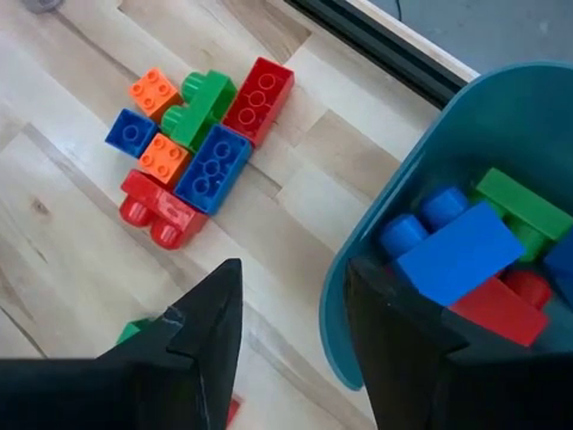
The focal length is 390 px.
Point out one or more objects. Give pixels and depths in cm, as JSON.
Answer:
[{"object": "tub", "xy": [517, 120], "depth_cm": 22.4}]

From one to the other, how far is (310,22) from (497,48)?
1.10m

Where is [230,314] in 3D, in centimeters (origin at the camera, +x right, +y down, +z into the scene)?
(-1.1, 2.0, 7.9)

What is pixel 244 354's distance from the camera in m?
0.29

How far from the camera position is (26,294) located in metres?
0.32

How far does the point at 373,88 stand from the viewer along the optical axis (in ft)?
1.04

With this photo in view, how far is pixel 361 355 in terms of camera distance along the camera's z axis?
93mm

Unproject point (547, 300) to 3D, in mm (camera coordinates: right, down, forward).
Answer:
(166, 54, 255)

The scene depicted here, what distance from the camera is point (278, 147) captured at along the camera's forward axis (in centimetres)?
31.7

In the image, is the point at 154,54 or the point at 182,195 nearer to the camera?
the point at 182,195

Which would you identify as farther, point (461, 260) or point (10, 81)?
point (10, 81)

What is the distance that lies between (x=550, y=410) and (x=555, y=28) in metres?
1.49

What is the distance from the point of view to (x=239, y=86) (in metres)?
0.33

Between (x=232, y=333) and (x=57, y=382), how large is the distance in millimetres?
52

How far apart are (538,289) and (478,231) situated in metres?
0.07

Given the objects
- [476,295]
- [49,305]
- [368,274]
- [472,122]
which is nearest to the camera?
[368,274]

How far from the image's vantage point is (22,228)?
32.4 centimetres

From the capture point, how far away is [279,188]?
0.31 metres
